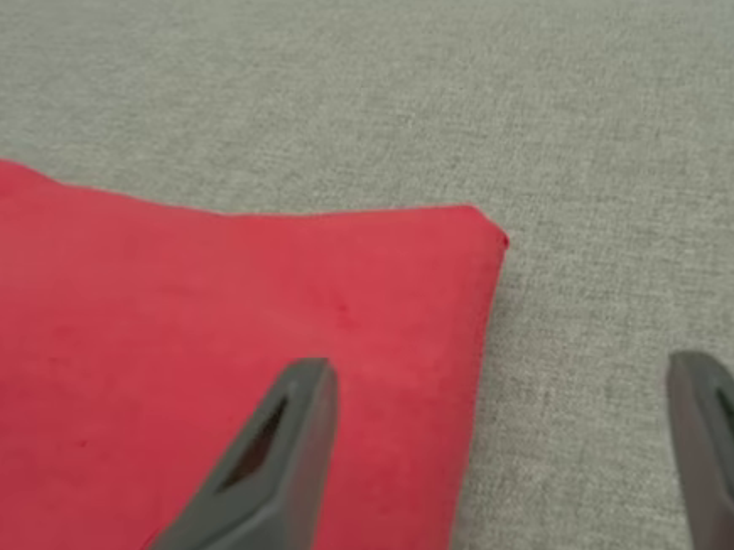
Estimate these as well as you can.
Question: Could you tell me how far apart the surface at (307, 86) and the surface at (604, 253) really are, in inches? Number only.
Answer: 4.9

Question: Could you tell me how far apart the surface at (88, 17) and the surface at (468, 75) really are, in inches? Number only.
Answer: 6.5

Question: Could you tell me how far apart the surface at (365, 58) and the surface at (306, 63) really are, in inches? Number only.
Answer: 0.8

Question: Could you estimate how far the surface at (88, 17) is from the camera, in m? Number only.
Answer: 0.345

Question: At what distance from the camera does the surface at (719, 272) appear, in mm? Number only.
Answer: 184

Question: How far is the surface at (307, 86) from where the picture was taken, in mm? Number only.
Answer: 274

